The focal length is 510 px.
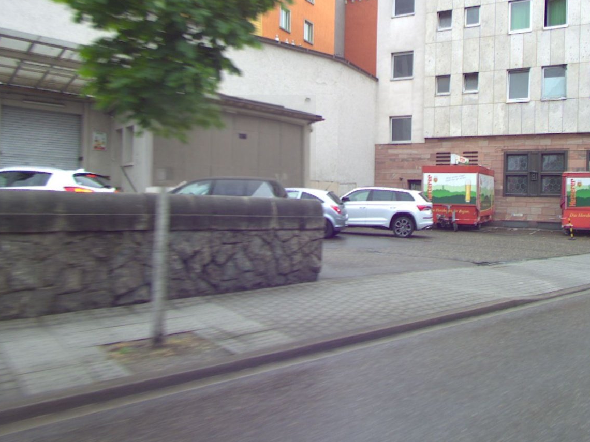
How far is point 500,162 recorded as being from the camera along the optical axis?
2515 centimetres

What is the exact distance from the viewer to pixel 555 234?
65.2 ft

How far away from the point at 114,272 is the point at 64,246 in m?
0.66

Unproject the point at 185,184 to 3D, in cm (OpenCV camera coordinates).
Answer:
(-290, -93, 1380)

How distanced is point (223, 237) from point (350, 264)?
3301 mm

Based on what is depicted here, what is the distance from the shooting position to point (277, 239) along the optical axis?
7916 millimetres

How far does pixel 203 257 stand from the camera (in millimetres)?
7203

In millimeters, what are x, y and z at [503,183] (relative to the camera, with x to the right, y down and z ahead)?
(10467, -1801, 25116)

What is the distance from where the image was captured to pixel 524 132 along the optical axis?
2449 cm

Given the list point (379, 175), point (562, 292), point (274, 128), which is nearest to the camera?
point (562, 292)

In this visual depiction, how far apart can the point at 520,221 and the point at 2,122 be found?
2226 cm

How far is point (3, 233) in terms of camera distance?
19.0 ft

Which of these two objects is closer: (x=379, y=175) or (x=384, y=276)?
(x=384, y=276)

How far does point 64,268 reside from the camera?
20.2 ft

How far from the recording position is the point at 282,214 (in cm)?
793

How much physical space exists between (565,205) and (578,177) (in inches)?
46.1

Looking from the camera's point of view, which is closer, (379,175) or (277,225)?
(277,225)

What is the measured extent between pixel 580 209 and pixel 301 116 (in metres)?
11.7

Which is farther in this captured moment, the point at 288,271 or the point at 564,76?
the point at 564,76

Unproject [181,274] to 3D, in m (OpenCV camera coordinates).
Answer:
(-1.50, 0.69, 7.02)

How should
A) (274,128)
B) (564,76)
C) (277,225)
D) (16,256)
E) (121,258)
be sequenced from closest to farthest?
(16,256) → (121,258) → (277,225) → (274,128) → (564,76)

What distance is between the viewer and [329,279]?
846 cm

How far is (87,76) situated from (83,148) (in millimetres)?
14526
